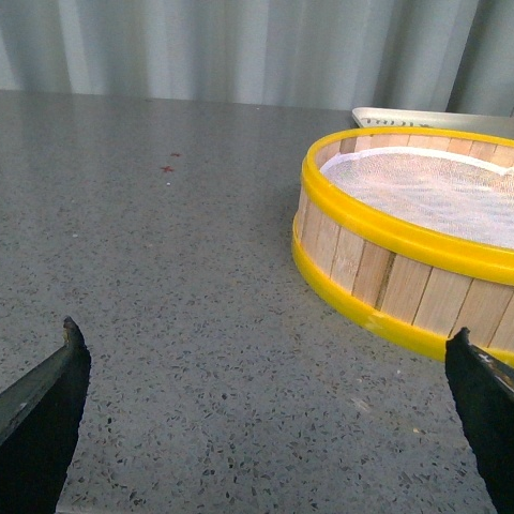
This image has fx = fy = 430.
State whether the steamer basket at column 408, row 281 appears left or right of the gripper. Answer: right
What's the approach distance from the fingertips to the steamer basket? Answer: approx. 10.1 centimeters
